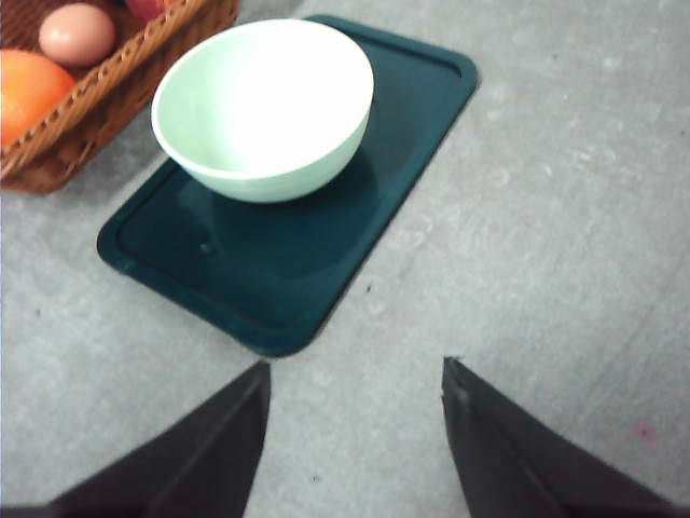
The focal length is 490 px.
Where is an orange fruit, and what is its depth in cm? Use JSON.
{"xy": [28, 91], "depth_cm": 31.4}
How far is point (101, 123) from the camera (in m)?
0.35
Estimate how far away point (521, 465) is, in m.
0.08
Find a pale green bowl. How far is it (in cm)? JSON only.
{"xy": [263, 107], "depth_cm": 34.9}
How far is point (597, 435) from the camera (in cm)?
24.3
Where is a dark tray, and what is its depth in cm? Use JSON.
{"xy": [290, 270], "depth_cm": 29.8}
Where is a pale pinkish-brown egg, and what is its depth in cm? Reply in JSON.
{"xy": [78, 32], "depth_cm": 37.5}
